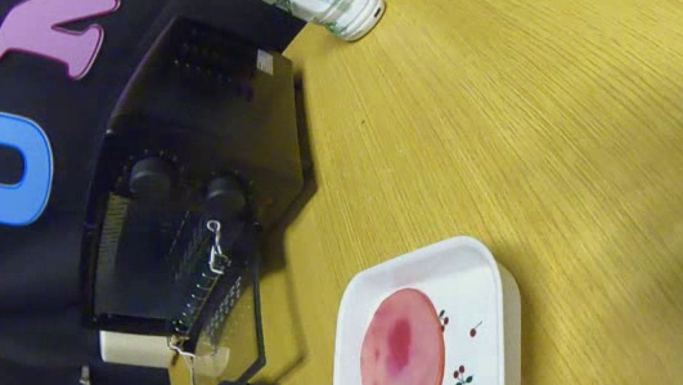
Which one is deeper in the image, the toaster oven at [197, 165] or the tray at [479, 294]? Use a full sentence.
Comparing the toaster oven at [197, 165] and the tray at [479, 294], the more distant object is the toaster oven.
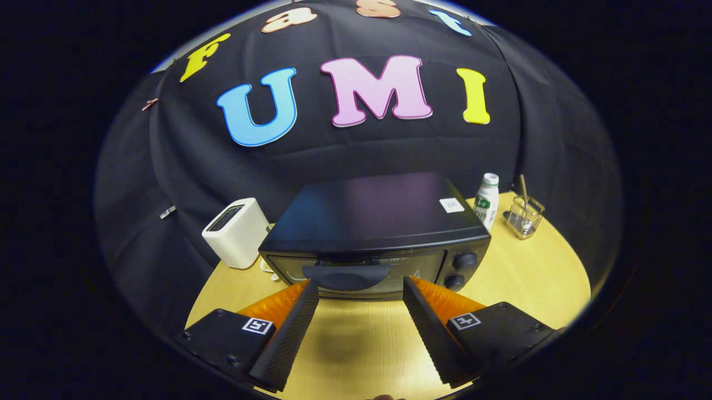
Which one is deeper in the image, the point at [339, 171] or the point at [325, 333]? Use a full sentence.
Comparing the point at [339, 171] and the point at [325, 333], the more distant object is the point at [339, 171].
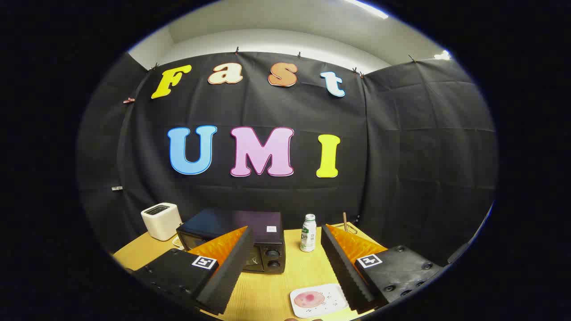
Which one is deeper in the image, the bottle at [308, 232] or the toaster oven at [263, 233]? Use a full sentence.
Comparing the bottle at [308, 232] and the toaster oven at [263, 233], the more distant object is the bottle.
